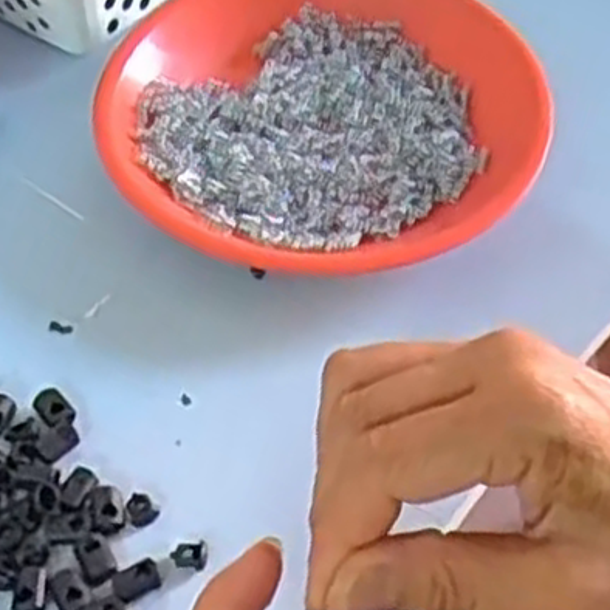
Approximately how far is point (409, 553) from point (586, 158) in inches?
20.81

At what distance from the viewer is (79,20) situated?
0.506 metres

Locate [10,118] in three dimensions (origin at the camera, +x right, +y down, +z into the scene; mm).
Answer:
(-137, -87, 502)

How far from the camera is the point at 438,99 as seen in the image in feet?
1.628

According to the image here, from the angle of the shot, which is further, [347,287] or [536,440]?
[347,287]

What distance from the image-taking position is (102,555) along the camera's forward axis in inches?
14.43

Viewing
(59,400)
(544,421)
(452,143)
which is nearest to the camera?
(544,421)

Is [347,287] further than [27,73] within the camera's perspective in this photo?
No

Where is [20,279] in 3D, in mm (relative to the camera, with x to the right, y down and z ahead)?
(-117, -11, 450)

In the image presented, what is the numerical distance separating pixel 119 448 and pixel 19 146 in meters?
0.169

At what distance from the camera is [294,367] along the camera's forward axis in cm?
40.9

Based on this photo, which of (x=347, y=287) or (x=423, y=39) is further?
(x=423, y=39)

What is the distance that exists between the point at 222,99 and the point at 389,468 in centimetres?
26.5

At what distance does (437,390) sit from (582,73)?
1.571 feet

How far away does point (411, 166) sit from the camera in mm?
472

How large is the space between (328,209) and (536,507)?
0.675ft

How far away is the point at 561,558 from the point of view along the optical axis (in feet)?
0.897

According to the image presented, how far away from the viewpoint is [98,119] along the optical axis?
0.468m

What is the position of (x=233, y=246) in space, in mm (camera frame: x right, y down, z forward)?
(-28, -23, 429)

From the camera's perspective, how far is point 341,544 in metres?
0.278

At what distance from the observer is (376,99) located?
0.496 meters

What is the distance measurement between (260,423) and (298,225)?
9.2cm

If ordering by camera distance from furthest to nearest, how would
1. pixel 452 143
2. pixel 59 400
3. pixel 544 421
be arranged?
pixel 452 143 > pixel 59 400 > pixel 544 421
